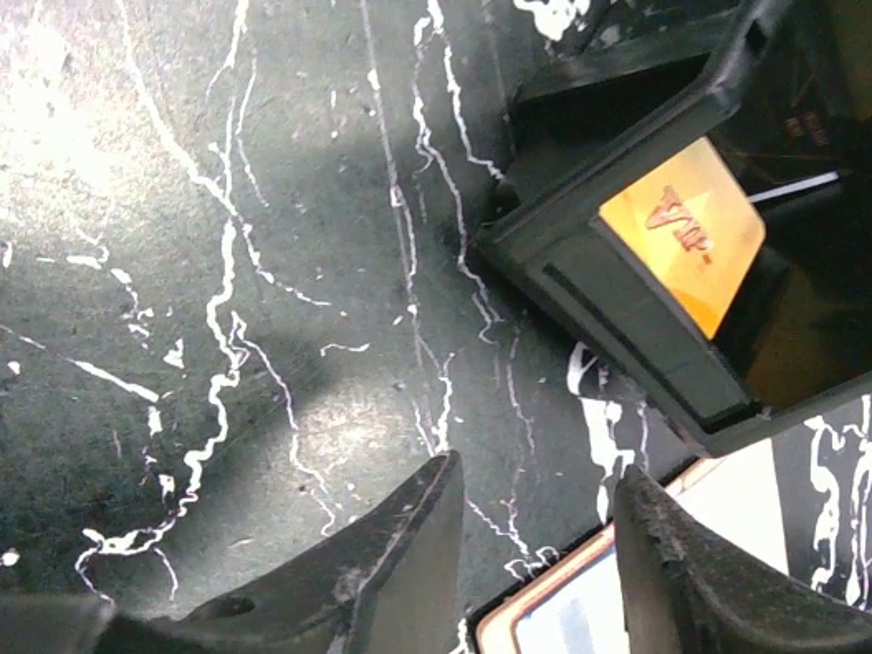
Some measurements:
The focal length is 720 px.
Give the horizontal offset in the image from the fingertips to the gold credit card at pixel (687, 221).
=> Right 5 cm
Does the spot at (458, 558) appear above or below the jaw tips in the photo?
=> Below
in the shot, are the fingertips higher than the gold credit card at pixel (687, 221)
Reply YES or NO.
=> NO
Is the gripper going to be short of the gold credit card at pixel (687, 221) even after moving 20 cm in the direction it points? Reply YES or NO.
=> NO
